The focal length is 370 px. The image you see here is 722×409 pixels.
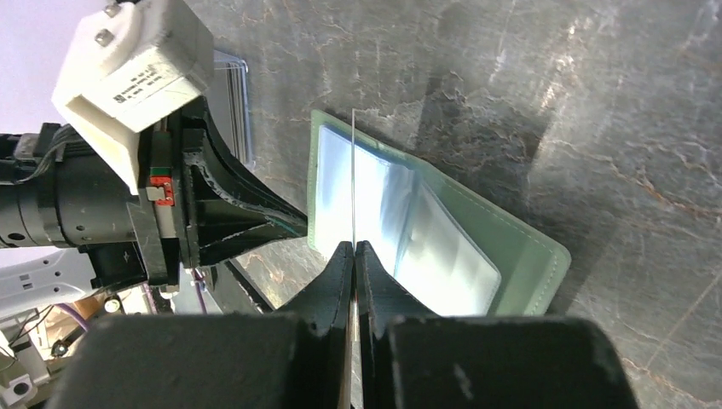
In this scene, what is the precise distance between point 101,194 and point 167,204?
3.4 cm

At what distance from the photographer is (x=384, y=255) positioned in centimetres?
21.2

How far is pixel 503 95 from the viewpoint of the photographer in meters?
0.135

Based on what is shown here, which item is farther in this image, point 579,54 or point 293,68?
point 293,68

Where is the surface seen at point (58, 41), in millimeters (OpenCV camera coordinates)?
(-484, -261, 582)

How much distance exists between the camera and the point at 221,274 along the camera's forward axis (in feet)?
1.659

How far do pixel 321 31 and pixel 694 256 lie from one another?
18.7 centimetres

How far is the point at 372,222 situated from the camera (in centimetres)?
20.9

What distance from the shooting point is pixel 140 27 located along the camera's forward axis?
0.124 m

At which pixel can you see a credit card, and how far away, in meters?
[352, 170], 0.203 meters

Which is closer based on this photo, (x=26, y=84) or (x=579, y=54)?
(x=579, y=54)

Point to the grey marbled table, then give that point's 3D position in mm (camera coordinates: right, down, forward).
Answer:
(596, 102), at (73, -32, 114)

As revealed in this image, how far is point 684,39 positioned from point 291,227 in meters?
0.214

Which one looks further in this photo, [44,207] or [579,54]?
[44,207]

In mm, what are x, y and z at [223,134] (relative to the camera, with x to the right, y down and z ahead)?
(-121, -62, 322)

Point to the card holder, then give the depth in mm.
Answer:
(533,264), 146 mm

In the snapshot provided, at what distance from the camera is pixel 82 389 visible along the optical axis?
0.030 metres

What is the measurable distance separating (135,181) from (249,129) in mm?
158

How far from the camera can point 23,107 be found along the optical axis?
60.0 cm

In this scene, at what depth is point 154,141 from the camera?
0.167 m
